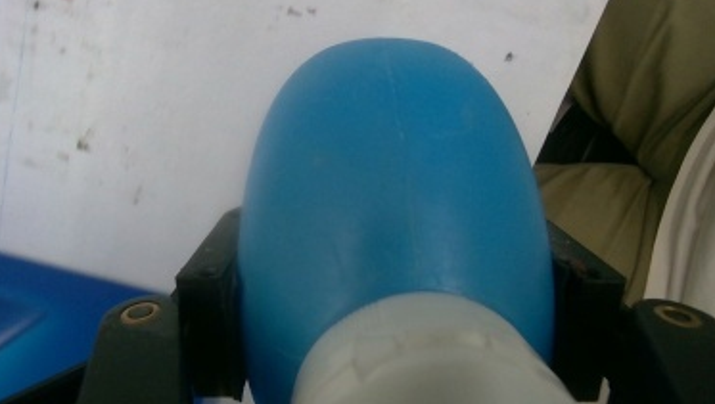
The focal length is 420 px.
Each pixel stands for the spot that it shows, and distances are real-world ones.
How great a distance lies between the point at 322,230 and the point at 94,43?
224 mm

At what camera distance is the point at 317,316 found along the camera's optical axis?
68mm

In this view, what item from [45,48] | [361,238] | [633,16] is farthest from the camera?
[633,16]

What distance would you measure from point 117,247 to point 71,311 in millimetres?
46

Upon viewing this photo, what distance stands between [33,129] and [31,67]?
0.03m

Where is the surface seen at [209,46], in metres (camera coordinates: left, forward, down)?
(0.081, 0.226, -0.086)

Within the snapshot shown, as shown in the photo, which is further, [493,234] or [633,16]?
[633,16]

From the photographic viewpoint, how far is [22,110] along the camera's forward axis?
0.23 metres

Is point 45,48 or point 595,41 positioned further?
point 595,41

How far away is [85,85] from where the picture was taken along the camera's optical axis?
0.23m

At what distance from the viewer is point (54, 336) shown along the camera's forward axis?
0.20 m

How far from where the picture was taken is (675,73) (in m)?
0.36

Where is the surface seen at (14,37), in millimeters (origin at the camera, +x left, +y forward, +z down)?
(187, 218, -90)

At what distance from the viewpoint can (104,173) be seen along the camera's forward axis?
23.9cm

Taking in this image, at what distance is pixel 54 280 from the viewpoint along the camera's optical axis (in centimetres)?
23.8

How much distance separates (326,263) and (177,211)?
0.21m

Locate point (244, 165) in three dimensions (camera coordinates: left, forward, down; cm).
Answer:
(6.7, 24.4, -2.2)

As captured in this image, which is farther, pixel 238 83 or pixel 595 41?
pixel 595 41

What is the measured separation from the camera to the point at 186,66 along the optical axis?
228mm

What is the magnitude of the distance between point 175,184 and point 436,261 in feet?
0.70

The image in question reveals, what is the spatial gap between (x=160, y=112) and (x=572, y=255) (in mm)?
224

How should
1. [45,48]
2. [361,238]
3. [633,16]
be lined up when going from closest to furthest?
[361,238] → [45,48] → [633,16]

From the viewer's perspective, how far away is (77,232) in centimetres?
24.7
